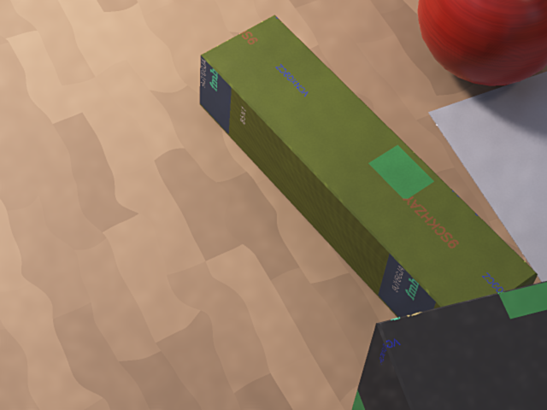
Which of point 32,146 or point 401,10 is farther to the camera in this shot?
point 401,10

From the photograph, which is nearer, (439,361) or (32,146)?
(439,361)

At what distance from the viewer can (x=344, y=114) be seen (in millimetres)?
549

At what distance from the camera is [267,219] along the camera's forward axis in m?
0.560

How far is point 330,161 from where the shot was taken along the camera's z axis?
53.3 centimetres

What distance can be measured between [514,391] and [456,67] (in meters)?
0.268

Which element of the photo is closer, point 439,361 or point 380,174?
point 439,361

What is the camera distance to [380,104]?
0.602m

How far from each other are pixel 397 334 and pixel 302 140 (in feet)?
0.650

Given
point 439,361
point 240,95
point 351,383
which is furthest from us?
point 240,95

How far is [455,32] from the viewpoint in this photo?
1.871 feet

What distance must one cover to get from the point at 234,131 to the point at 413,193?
9.8cm

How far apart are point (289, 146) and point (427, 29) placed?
0.102m

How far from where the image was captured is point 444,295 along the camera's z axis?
0.499 m

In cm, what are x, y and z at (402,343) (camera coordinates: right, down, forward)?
(3.7, 4.0, 35.2)

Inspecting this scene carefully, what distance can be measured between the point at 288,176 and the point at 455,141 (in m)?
0.093

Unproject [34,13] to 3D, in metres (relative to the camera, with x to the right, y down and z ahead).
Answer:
(-0.122, -0.098, 0.621)

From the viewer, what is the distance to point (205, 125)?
0.588 m

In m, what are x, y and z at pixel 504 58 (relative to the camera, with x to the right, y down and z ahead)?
(0.108, -0.069, 0.570)

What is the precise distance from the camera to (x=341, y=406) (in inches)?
20.08

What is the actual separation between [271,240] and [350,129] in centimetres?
6.2

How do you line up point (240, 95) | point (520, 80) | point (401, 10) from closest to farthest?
point (240, 95), point (520, 80), point (401, 10)

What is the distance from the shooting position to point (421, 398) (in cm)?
34.3
